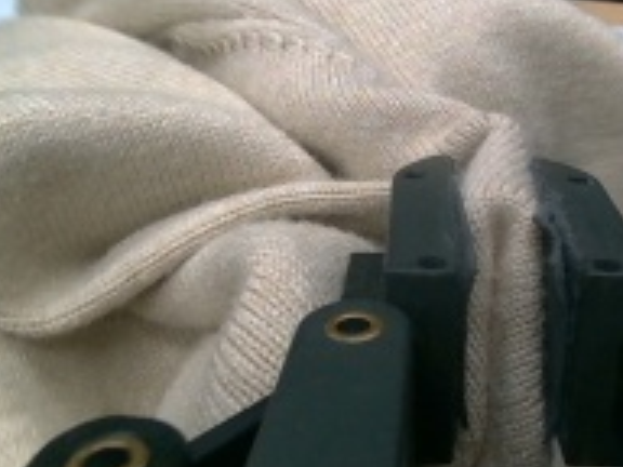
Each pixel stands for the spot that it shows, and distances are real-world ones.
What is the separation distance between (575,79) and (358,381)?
4.32 inches

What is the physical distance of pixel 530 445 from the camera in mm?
88

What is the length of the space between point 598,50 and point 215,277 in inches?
3.82

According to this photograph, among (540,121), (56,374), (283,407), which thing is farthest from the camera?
(540,121)

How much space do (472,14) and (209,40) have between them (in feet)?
0.187

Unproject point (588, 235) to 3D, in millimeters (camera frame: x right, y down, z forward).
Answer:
(34, 0, 83)

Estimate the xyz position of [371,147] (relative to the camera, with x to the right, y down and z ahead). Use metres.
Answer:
(0.011, -0.015, 0.124)

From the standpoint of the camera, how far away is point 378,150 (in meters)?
0.124

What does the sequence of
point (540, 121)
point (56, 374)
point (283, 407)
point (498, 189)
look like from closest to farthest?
point (283, 407) < point (498, 189) < point (56, 374) < point (540, 121)

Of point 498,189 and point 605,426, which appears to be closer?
point 605,426

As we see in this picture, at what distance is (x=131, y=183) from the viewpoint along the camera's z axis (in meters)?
0.122

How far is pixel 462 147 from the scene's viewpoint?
0.385 feet

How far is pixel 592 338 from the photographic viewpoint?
7.8 cm

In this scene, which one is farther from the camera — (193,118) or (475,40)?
(475,40)

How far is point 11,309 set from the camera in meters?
0.123

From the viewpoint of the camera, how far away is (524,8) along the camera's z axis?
14.7cm

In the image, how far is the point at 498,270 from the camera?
94mm

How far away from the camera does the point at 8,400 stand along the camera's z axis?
122 millimetres

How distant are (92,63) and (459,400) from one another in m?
0.104

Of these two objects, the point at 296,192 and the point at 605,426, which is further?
the point at 296,192

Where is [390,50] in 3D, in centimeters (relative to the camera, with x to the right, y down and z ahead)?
(1.8, -4.1, 15.6)

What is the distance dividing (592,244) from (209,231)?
62 millimetres

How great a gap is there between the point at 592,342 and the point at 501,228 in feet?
0.079
